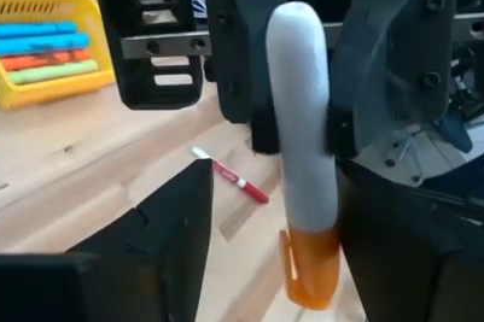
Input: lateral delta fingertips to the pink-tipped marker @ (227, 176)
(Unit: millimeters) Just the number. Count right as positive.
Output: -28
Input: How far ahead of your fingertips is the pink-tipped marker @ (227, 176), counting only the way the gripper faces in millimeters? Just the number.
Output: 381
Input: Do you know how far the fingertips are from the orange-capped white marker @ (297, 51) in millimeters? Just the number.
Output: 50
